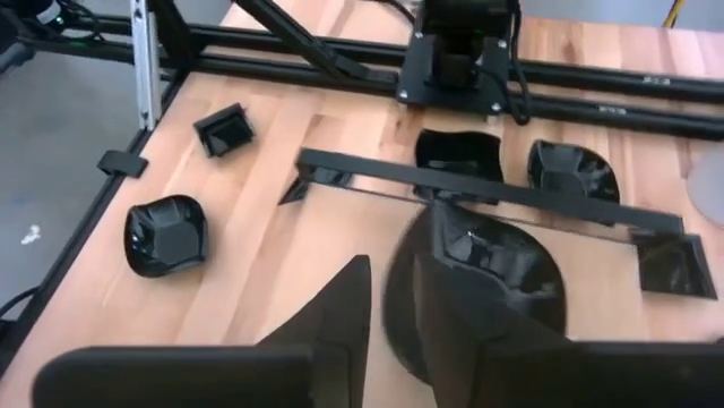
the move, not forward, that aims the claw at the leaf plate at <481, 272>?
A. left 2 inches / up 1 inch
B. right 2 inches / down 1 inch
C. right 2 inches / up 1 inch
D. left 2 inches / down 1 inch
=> B.
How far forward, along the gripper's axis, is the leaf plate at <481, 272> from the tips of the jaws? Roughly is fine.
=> 2 inches
